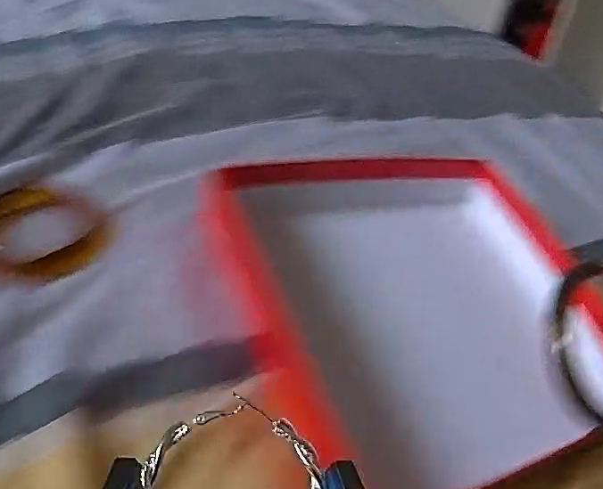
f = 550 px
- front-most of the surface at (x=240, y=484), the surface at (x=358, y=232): surface at (x=240, y=484)
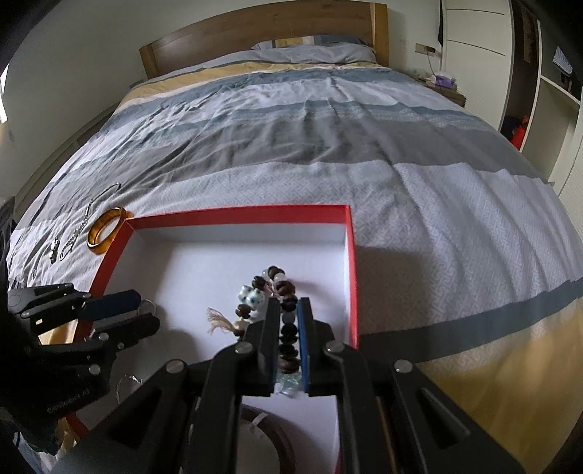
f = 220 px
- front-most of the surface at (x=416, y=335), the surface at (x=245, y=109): surface at (x=416, y=335)
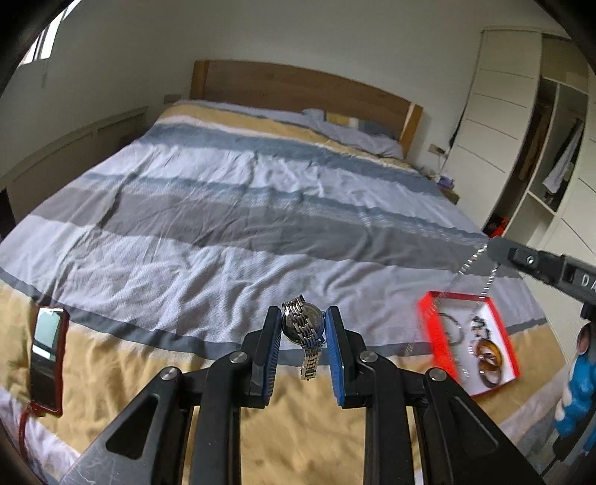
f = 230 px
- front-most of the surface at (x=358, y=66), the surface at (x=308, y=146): surface at (x=308, y=146)
